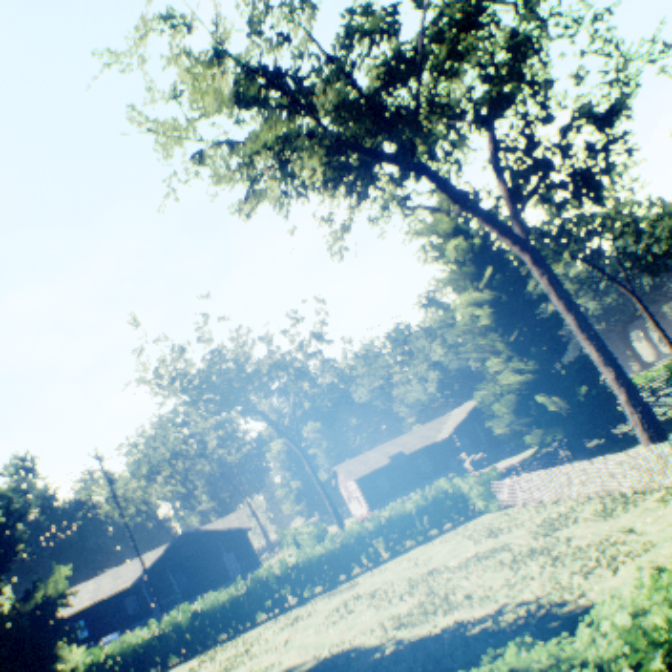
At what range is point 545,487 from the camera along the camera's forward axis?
928 inches

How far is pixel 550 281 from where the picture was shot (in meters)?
21.1

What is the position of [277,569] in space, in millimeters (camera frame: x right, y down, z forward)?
(-2874, 11440, 28586)

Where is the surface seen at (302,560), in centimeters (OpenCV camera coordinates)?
(-166, 1094, 2865)

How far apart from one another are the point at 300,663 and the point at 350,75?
18.4 metres

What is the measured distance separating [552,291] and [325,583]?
17102mm

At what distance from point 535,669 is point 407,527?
25.0m

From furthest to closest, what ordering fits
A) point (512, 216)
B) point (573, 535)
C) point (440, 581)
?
1. point (512, 216)
2. point (440, 581)
3. point (573, 535)

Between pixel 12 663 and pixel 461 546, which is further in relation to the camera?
pixel 461 546

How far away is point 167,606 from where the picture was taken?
2106 inches

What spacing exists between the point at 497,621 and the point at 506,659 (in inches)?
304

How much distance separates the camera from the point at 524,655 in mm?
5629

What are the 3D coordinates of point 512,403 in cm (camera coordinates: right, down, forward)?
(908, 369, 3289)

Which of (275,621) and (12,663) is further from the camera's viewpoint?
(275,621)

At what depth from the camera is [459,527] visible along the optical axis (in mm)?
28566

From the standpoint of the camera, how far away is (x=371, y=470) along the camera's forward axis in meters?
62.7

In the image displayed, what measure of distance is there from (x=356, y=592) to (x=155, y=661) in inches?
426

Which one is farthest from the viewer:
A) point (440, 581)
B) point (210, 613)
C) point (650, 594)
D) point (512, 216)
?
point (210, 613)

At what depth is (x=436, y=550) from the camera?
2505cm

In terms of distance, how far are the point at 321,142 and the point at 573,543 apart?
45.9ft

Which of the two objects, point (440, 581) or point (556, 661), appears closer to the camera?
point (556, 661)

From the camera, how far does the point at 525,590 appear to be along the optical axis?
14.0 metres

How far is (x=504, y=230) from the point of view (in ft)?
71.0
